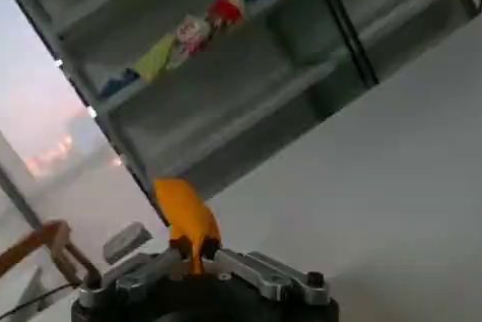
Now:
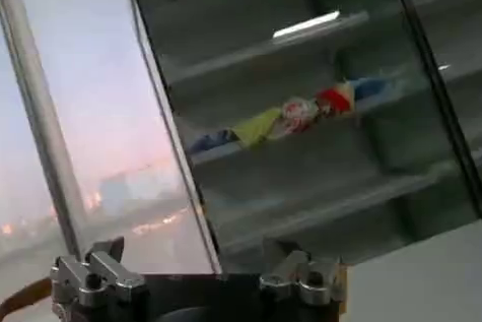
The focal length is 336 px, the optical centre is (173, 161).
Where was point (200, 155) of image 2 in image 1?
[110, 100]
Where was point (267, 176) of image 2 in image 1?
[187, 98]
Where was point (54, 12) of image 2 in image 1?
out of view
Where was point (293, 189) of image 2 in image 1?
[215, 104]
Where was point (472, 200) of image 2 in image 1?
[361, 78]
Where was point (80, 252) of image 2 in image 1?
[37, 214]
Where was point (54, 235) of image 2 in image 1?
[6, 206]
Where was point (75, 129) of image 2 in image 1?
out of view
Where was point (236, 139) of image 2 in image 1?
[139, 76]
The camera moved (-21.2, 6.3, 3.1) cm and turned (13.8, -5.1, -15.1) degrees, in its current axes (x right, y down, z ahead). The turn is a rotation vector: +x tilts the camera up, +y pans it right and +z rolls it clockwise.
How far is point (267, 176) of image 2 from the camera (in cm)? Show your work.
Same point in image 1: (187, 98)
Lens distortion: small
Corrected for the turn = (187, 98) rotated by (-13.8, 5.1, 15.1) degrees = (222, 188)
Disparity in x = 222 - 267 = -45 px
Pixels from centre = 222 - 173 = 49 px
Depth = (focal length × move right - pixels from centre × move ahead) / disparity = (336 × (-21.2) - 49 × 3.1) / (-45) = (-7123.2 - 151.9) / (-45) = -7275.1 / (-45) = 161.7 cm
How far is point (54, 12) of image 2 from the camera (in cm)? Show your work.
Same point in image 1: out of view, so can't triangulate
Depth ≈ 193.4 cm
